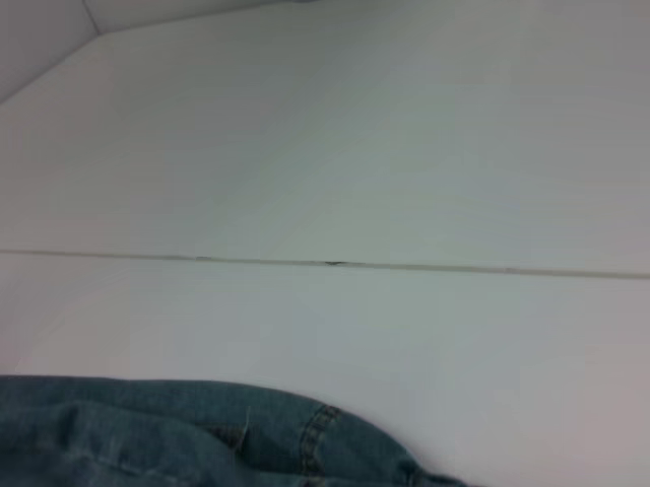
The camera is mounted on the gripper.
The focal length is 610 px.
> Quick sanity check: point column 450, row 241 more than 40 inches out from the camera?
No
> what depth is point column 203, row 377 at
Report lengths in inches.
14.6 inches
> How far away does point column 122, row 85 sit from the point where this was shot in inches?
33.6 inches
> Depth of point column 485, row 57 from the viewer in inches?
23.9 inches
> What is the depth value of point column 151, row 225 in inches?
20.9 inches
